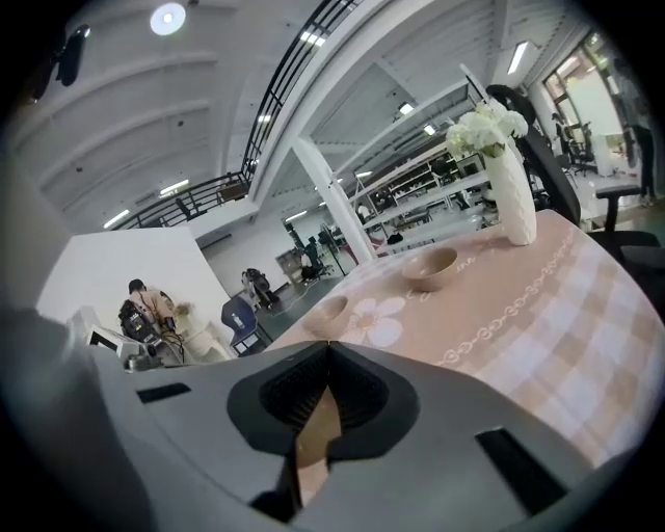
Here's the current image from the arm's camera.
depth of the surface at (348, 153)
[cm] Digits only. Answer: 352.8
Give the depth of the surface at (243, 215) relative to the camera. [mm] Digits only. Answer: 3696
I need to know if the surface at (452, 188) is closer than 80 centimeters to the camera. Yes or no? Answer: No.
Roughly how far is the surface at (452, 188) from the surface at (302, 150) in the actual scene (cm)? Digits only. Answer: 198.9
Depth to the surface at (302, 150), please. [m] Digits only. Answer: 1.970
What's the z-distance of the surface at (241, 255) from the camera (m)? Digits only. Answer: 4.474
